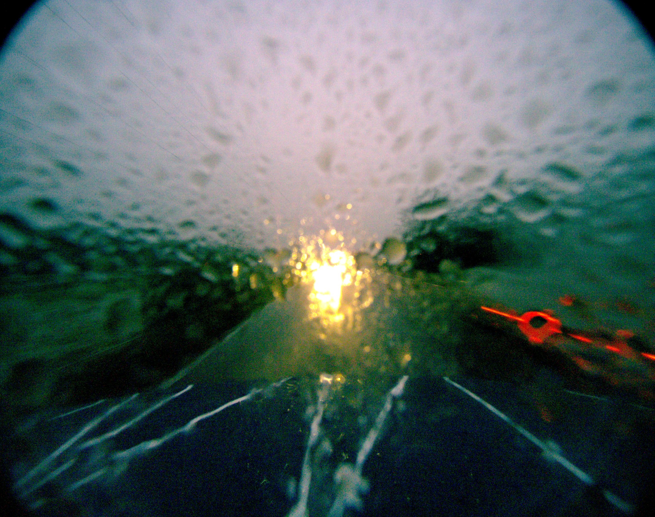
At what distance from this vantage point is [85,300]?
96.4 feet

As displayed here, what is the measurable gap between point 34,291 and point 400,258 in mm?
60168

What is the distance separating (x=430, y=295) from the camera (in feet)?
31.8

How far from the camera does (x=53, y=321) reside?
19718 mm

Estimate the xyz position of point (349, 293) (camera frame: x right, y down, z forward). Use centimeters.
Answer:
(96, 155, 1089)

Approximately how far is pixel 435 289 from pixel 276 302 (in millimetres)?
7711

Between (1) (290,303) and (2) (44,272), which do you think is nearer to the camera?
(1) (290,303)

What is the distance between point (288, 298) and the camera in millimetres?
9914

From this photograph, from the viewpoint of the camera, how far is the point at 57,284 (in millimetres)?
48485

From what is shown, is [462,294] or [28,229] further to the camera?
[28,229]

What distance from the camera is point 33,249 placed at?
3081 inches

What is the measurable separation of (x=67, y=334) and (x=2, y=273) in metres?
95.6

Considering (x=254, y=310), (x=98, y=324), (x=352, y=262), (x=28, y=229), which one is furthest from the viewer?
(x=28, y=229)

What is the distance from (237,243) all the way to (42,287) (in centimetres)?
6098

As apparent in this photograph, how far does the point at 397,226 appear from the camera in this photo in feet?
123

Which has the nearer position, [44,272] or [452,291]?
[452,291]

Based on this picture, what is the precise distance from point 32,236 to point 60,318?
9395cm

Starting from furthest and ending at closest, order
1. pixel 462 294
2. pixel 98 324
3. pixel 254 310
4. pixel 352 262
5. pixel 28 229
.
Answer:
pixel 28 229 > pixel 352 262 > pixel 98 324 > pixel 462 294 > pixel 254 310

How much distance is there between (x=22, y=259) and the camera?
76797 mm

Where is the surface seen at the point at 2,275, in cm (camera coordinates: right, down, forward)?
(-9569, 422, 6740)

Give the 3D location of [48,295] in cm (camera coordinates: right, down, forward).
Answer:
(-4135, 508, 3391)

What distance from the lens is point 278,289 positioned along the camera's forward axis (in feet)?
40.4

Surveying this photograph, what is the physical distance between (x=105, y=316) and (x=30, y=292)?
104 feet
